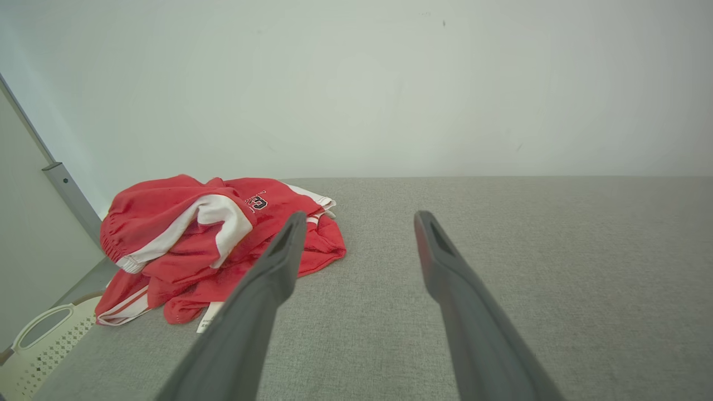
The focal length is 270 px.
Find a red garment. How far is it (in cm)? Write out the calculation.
Location: (194, 245)
Edges: (104, 251), (343, 243)
Size in pixels = sqrt((343 - 104)^2 + (251 - 243)^2) = 239 px
Real size: about 24.8 cm
Distance from the camera = focal length * real size / size in pixels = 270 * 24.8 / 239 = 28.0 cm
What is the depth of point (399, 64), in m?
0.530
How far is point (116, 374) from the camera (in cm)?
23.6
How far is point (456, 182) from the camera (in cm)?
45.6
